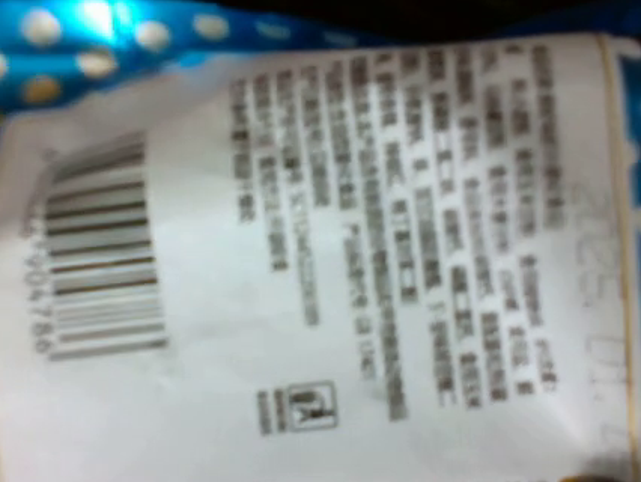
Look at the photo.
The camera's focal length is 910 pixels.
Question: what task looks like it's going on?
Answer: it's not clear, but the camera is up close to the printed label on a package, maybe to scan or pick it up.

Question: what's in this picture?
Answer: a blurry close-up of the back of a blue package with pale dots, showing a white label with a barcode and lines of printed text, turned sideways.

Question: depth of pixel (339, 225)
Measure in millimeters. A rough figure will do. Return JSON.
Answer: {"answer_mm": 115}

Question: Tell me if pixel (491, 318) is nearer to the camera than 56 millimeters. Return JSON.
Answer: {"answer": false}

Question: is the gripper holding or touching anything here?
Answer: can't tell, no gripper is clearly visible

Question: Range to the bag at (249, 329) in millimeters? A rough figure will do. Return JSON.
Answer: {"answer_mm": 112}

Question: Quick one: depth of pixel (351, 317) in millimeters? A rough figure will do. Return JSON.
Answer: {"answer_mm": 113}

